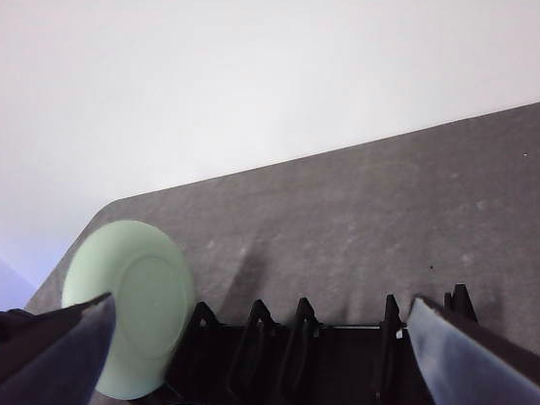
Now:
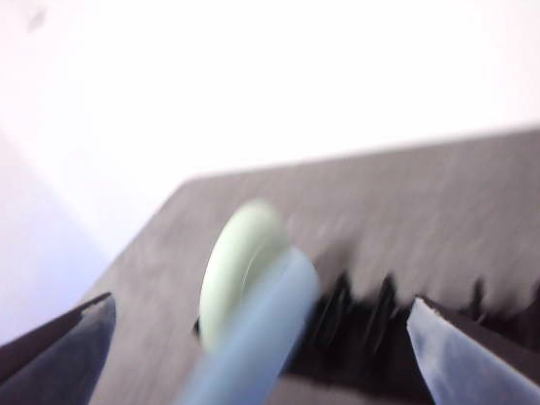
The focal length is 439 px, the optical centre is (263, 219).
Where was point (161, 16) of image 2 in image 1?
[47, 32]
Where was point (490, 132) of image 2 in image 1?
[400, 130]
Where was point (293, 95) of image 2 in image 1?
[201, 106]
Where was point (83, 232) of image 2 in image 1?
[4, 268]
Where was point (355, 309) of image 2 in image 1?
[276, 336]
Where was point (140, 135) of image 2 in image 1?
[47, 160]
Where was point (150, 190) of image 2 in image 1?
[69, 217]
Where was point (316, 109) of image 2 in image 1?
[228, 120]
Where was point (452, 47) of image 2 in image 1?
[351, 48]
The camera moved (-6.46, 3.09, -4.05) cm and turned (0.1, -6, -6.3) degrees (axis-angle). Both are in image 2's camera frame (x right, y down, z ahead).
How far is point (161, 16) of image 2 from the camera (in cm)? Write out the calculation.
In image 1: (47, 32)
Lens distortion: small
Without the rotation = (47, 32) rotated by (-0.1, 6, 6.3) degrees = (122, 22)
Parallax in x = 122 - 161 = -39 px
Pixels from centre = 122 - 263 = -141 px
Depth = (focal length * move right - pixels from centre * move ahead) / parallax = (439 * (-6.46) - (-141) * (-4.05)) / (-39) = (-2835.94 - 571.05) / (-39) = -3406.99 / (-39) = 87.4 cm
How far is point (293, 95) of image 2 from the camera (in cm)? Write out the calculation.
In image 1: (201, 106)
Lens distortion: small
Without the rotation = (201, 106) rotated by (-0.1, 6, 6.3) degrees = (260, 104)
Parallax in x = 260 - 293 = -33 px
Pixels from centre = 260 - 263 = -3 px
Depth = (focal length * move right - pixels from centre * move ahead) / parallax = (439 * (-6.46) - (-3) * (-4.05)) / (-33) = (-2835.94 - 12.15) / (-33) = -2848.09 / (-33) = 86.3 cm
